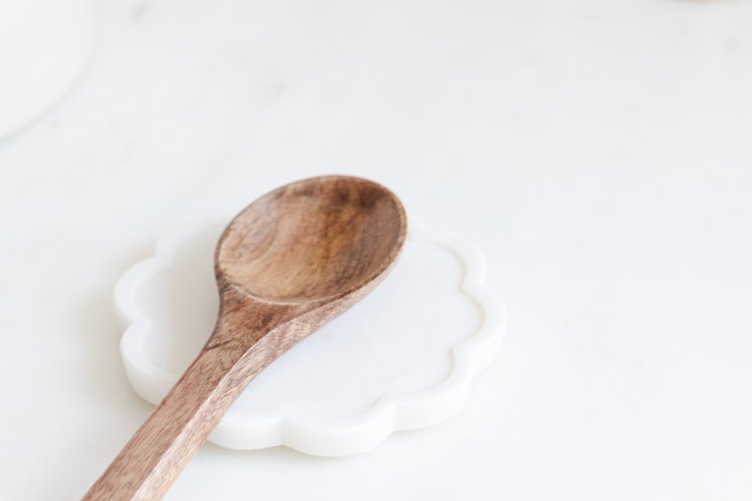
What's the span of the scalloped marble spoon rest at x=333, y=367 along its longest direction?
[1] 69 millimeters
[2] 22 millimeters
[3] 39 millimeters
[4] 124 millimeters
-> [4] 124 millimeters
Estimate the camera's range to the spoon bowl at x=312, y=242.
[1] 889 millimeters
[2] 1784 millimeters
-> [1] 889 millimeters
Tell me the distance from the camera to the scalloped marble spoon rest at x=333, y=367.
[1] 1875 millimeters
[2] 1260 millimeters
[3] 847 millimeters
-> [3] 847 millimeters
